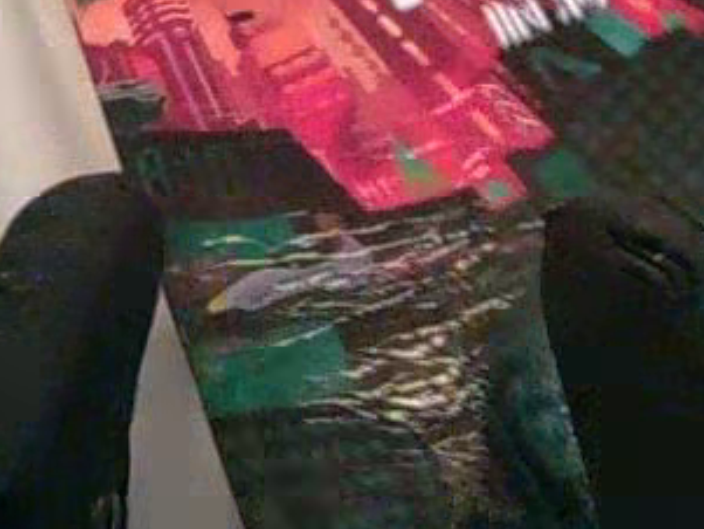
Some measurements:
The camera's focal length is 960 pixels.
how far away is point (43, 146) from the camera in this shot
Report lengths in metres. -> Around 0.162 m
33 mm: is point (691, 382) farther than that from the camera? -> Yes
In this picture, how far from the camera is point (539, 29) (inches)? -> Around 5.8 in
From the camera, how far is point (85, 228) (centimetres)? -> Around 8.2 cm
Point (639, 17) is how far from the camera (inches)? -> Around 5.7 in
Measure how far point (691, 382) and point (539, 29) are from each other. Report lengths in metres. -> Around 0.087 m
